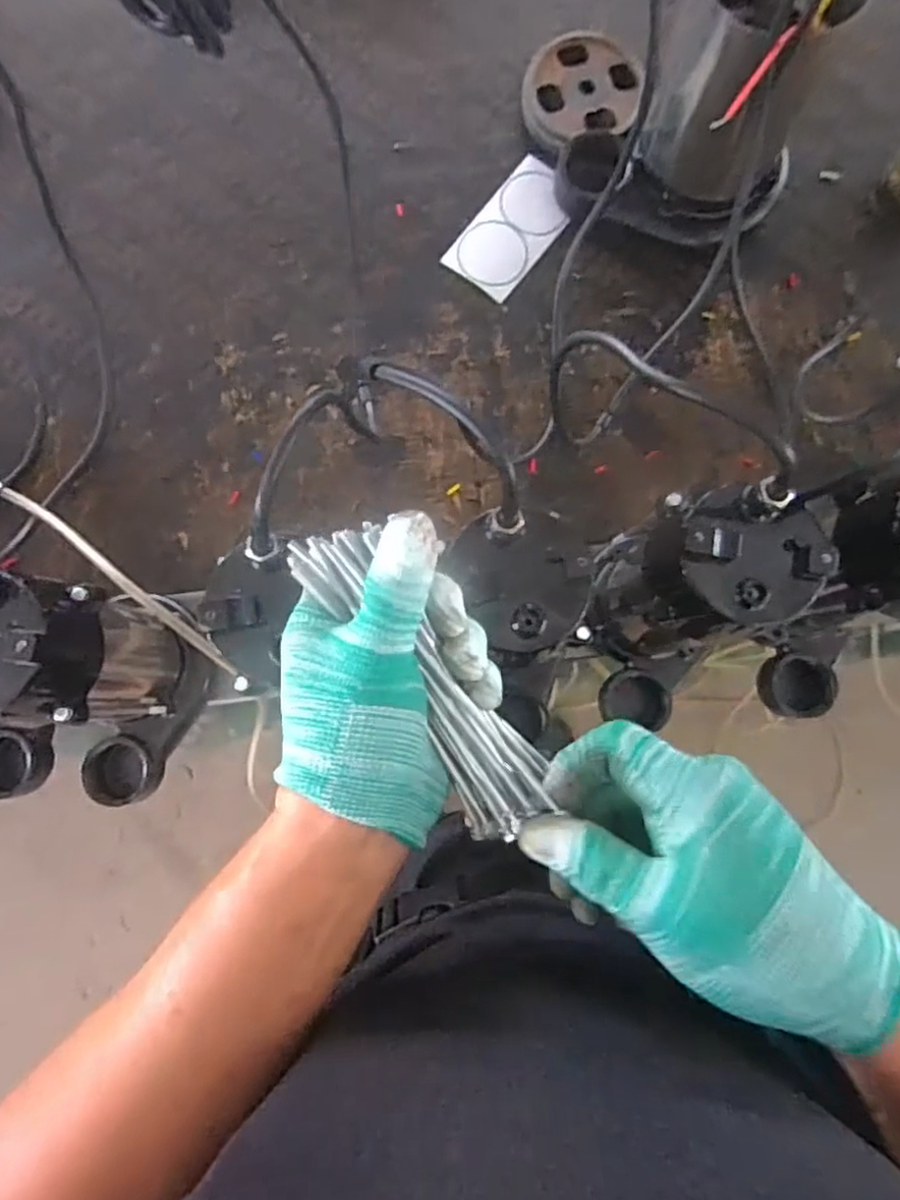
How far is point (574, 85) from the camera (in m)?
0.65
